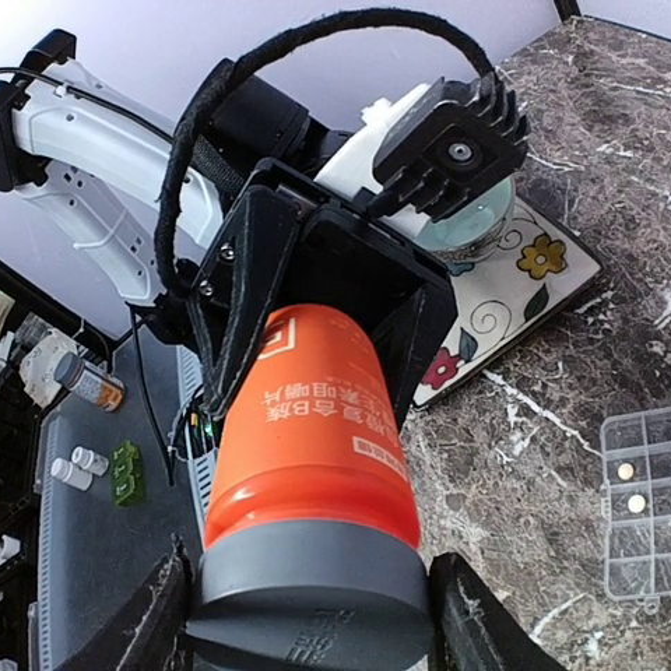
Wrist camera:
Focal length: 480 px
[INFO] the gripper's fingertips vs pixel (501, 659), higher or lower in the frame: higher
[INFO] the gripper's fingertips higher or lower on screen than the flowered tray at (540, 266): lower
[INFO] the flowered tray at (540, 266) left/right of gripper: right
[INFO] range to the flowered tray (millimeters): 396
